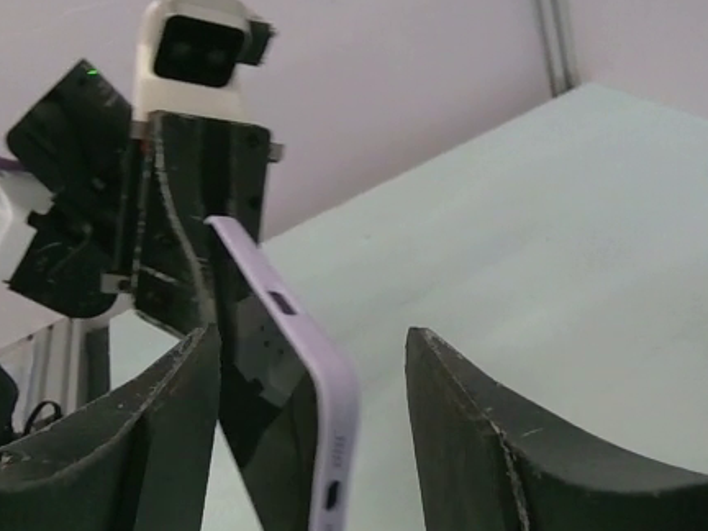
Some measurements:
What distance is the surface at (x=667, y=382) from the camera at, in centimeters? 45.1 cm
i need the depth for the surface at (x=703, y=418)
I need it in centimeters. 42.0 cm
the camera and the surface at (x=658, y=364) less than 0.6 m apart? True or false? true
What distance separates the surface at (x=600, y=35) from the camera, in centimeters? 79.5 cm
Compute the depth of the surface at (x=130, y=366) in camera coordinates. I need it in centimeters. 68.5 cm
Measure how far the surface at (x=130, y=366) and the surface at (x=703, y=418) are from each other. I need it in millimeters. 538 mm
